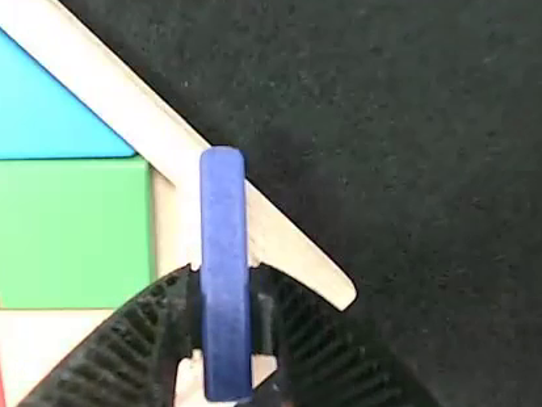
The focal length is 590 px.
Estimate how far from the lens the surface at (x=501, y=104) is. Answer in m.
Approximately 0.143m.
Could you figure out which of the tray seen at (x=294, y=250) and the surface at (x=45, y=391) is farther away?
It would be the tray seen at (x=294, y=250).
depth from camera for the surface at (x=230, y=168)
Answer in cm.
About 12.0cm.
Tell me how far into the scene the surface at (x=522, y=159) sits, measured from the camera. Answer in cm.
About 14.8cm from the camera.
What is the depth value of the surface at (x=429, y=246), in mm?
Close to 153mm.
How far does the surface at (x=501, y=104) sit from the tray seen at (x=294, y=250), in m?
0.061m
